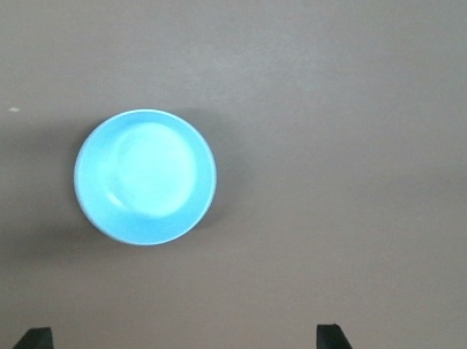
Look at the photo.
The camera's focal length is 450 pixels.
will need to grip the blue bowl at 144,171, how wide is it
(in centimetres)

12.9 cm

